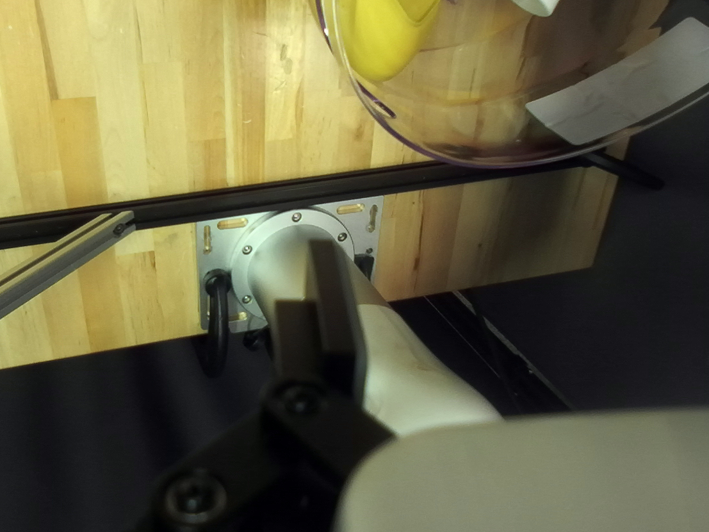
Comparing the point at (269, 58) with the point at (448, 192), the nearer to the camera is the point at (269, 58).
Of the two, the point at (301, 400) and the point at (409, 74), the farther is the point at (409, 74).
The point at (409, 74) lies at a distance from the point at (269, 58) of about 12.8cm.
The Euclidean distance from the point at (180, 165) to the point at (448, 192) measures 27.4cm.
